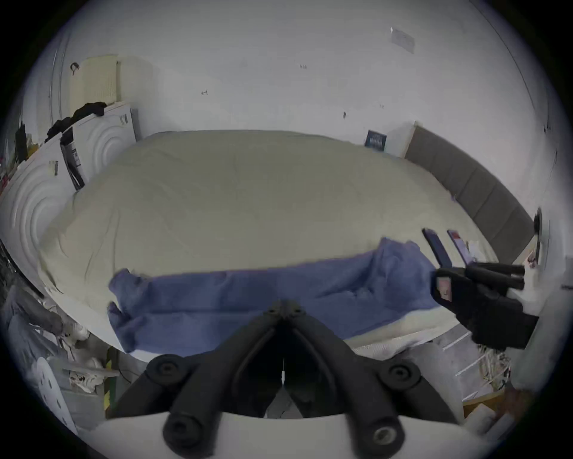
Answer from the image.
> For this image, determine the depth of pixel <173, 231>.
0.311 metres
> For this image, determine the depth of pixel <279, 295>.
0.237 metres
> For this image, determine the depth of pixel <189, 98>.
0.802 metres
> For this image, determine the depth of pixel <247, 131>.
0.911 metres
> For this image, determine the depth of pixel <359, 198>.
0.494 metres
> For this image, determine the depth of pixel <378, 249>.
0.301 metres
